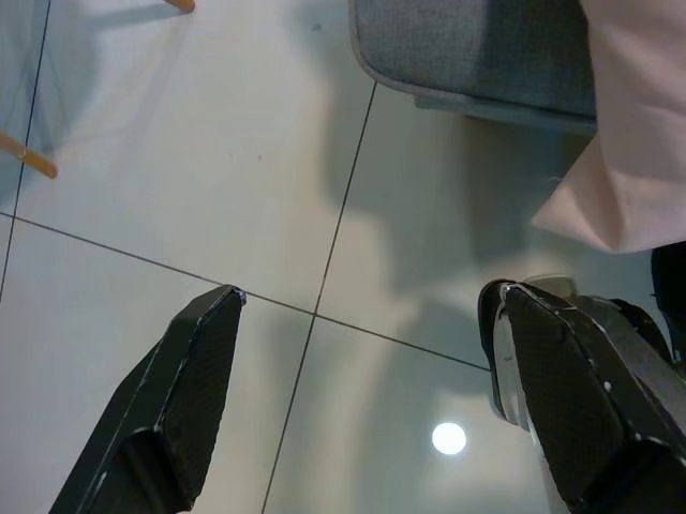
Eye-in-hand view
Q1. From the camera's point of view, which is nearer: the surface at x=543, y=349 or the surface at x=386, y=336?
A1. surface at x=543, y=349

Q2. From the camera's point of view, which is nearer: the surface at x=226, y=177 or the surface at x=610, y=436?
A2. surface at x=610, y=436

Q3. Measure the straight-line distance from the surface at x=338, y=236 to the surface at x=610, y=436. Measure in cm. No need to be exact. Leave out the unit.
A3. 62

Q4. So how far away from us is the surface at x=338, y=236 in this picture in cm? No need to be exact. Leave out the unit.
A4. 68

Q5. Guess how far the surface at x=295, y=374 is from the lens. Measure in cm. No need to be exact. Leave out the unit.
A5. 70

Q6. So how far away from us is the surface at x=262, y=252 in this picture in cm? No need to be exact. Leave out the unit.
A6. 71

